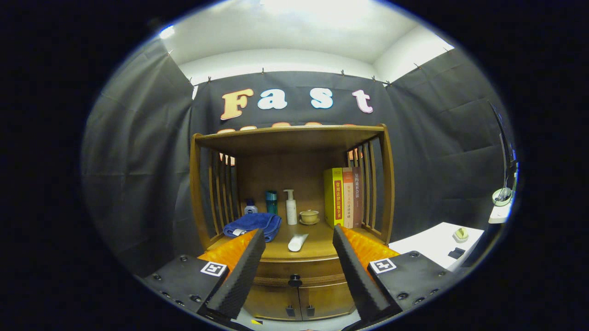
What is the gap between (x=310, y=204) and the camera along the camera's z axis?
2.336ft

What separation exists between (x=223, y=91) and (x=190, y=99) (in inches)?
14.67

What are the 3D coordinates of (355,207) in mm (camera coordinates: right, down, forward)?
(216, 159, 542)

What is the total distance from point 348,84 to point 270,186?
165.3 centimetres

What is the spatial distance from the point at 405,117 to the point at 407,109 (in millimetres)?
130

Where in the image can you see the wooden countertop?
[317,246]

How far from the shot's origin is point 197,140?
1.264 feet

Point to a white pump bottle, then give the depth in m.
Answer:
(291,207), 0.669 m

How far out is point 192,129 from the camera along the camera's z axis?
1028mm

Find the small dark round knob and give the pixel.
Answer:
[295, 279]

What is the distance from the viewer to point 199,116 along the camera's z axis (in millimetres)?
1077

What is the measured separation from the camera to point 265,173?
0.73 meters

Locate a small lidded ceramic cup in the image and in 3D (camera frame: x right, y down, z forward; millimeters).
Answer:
(308, 216), at (42, 226, 627)

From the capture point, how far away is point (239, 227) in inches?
18.55

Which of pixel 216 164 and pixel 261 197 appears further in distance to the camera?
pixel 261 197

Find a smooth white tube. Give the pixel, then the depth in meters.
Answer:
(297, 242), 0.432 meters

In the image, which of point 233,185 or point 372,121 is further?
point 372,121

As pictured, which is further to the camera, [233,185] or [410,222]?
[410,222]

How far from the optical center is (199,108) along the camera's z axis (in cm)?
108.9

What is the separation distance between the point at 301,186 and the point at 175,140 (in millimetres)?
1056

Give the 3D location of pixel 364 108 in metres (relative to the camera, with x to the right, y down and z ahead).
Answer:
(0.720, -0.804, 1.422)

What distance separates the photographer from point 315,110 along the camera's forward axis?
1354 millimetres

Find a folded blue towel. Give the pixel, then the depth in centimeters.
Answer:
(252, 225), 47.9 centimeters
